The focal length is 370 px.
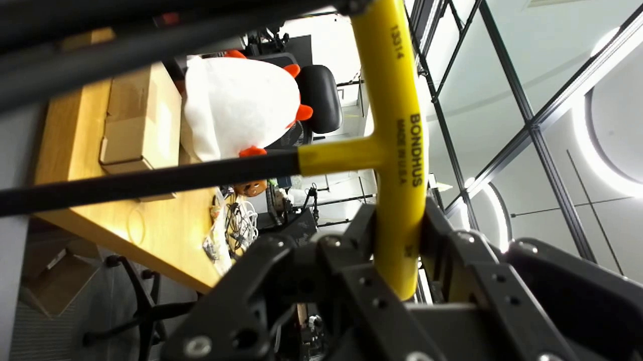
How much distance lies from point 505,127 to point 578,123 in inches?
31.61

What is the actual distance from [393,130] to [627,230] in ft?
14.20

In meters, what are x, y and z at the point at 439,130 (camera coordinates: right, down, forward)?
(1.699, -0.749, 5.452)

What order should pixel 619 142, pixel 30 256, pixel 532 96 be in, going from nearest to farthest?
pixel 30 256, pixel 619 142, pixel 532 96

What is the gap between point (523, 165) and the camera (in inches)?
166.97

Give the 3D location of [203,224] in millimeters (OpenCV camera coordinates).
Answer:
(-227, 81, 693)

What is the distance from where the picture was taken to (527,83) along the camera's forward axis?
4004mm

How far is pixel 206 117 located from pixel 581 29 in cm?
405.5

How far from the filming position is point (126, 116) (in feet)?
1.29

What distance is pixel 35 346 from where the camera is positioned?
49.20 inches

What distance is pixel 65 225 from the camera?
0.34 metres

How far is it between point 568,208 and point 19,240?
4132 millimetres

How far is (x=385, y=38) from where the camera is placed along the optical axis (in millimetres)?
107

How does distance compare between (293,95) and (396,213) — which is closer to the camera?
(396,213)

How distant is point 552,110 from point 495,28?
1.22 meters

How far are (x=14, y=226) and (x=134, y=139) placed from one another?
136 mm

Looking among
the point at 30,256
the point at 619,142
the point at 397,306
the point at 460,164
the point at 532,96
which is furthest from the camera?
the point at 460,164

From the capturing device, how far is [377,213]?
14.5 cm

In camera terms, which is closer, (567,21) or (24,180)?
(24,180)

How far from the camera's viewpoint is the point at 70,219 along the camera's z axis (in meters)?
0.33

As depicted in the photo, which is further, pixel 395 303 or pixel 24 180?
pixel 24 180

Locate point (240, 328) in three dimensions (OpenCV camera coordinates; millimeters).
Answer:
(-19, 34, 86)

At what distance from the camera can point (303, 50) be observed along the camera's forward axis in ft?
16.63
